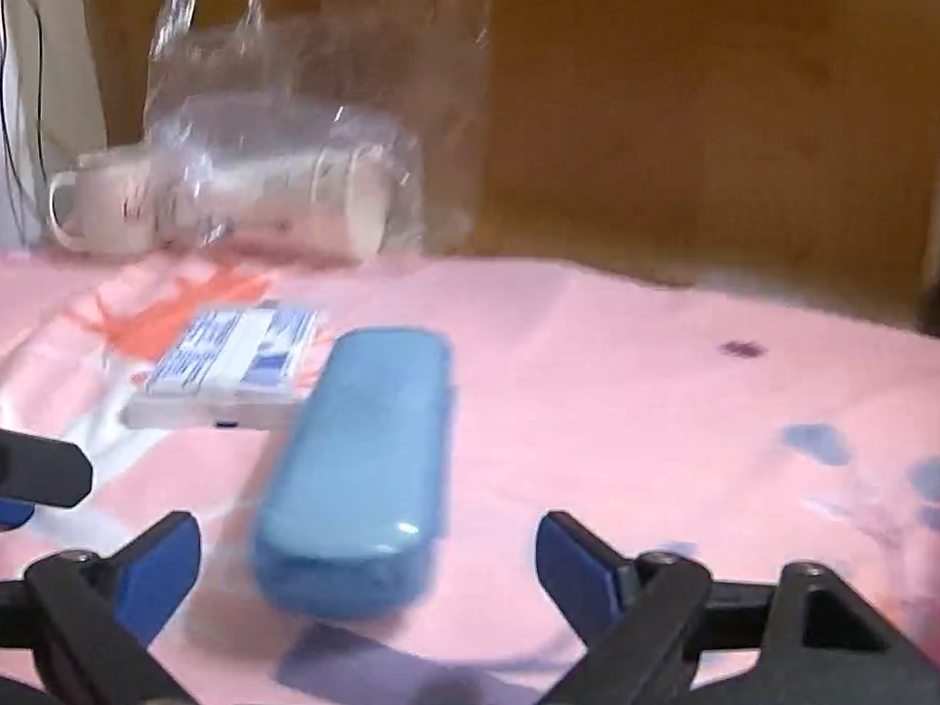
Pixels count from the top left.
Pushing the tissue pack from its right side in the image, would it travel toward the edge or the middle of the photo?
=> the edge
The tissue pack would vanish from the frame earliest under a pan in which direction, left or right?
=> right
